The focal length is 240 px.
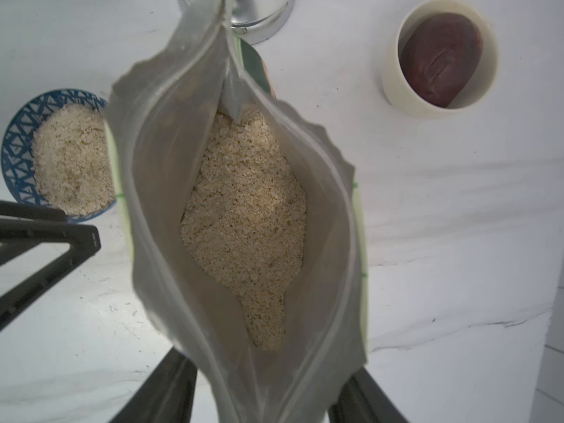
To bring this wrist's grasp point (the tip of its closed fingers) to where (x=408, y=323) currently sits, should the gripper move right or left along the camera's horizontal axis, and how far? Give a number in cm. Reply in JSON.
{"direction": "right", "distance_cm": 16.3}

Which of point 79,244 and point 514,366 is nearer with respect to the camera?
point 79,244

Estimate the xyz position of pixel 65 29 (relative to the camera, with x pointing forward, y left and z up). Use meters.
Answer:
(0.260, 0.259, 0.204)

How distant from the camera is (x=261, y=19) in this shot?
10.93 inches

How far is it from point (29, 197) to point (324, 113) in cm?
32.2

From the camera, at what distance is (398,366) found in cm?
30.3

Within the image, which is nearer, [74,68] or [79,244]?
[79,244]

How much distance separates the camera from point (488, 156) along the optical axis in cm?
33.8

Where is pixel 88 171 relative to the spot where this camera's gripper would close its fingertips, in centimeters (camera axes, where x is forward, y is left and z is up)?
(11.2, 17.5, 8.6)

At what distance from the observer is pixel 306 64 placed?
30.4 cm

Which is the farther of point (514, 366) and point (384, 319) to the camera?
point (514, 366)

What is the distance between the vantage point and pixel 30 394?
23.1 cm

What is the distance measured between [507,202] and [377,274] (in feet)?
0.659

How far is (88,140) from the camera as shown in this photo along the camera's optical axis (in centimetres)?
21.0

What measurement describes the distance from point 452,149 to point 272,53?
261 mm

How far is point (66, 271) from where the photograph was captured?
0.354 feet

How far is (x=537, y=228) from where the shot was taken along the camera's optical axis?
13.59 inches

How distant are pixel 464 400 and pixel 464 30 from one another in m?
0.394

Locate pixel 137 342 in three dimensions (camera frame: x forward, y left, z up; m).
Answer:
(0.252, 0.163, -0.137)

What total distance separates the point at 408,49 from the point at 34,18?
43.2cm

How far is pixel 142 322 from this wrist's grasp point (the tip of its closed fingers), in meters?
0.229

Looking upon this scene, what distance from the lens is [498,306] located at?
1.082 feet

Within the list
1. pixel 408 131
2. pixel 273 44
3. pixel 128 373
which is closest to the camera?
pixel 128 373

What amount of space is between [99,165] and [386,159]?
0.324 m

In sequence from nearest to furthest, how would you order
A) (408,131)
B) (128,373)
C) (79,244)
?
(79,244), (128,373), (408,131)

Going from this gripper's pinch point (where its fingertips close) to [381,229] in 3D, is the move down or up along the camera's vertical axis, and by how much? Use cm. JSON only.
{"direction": "up", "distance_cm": 3.0}

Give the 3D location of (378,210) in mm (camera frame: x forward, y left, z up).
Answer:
(309, -119, 1)
